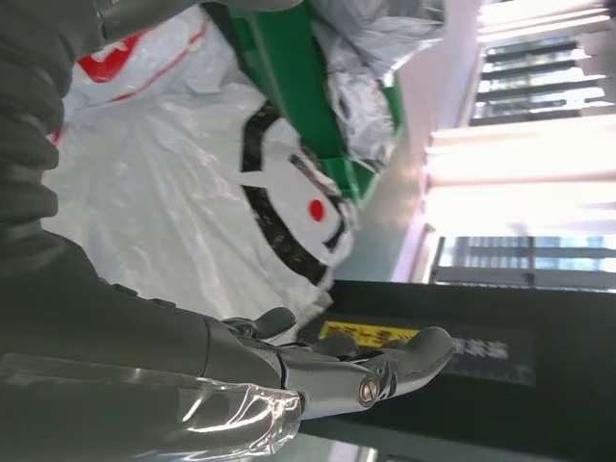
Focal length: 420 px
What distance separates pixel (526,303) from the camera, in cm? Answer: Roughly 32.6 cm from the viewpoint.
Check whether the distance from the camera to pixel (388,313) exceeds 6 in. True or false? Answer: true
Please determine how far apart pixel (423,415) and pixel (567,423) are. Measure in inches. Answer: Approximately 3.6 in.
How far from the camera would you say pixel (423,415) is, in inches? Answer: I'd estimate 11.2 in.
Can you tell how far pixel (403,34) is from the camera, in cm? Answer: Around 37.4 cm.
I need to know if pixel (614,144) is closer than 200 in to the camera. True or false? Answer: true
